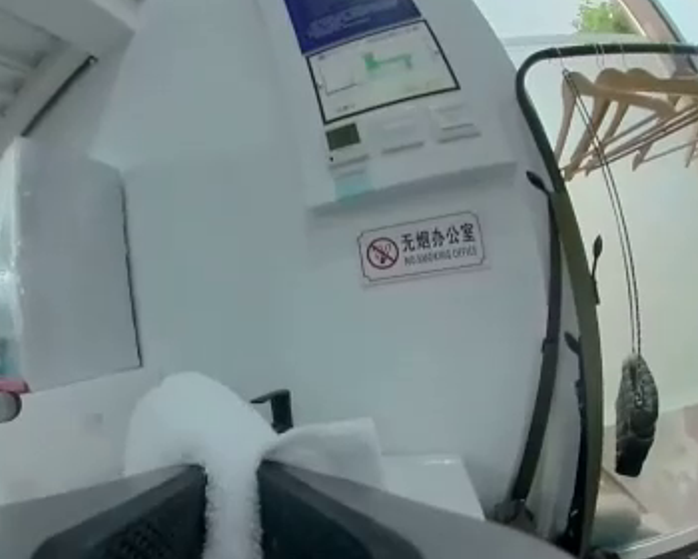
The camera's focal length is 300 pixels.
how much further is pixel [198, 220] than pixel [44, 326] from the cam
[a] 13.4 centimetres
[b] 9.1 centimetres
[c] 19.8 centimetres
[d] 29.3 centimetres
d
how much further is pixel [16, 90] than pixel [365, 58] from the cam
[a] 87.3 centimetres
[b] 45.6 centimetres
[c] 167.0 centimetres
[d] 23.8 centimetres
d
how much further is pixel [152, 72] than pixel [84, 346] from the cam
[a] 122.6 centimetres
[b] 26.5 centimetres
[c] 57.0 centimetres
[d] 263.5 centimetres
b
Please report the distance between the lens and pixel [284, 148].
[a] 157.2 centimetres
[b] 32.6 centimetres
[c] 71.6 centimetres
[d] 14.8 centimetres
c
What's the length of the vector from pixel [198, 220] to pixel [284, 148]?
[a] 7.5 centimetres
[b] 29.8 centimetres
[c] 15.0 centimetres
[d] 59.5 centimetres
b
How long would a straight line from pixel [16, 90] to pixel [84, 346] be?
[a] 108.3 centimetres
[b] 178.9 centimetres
b
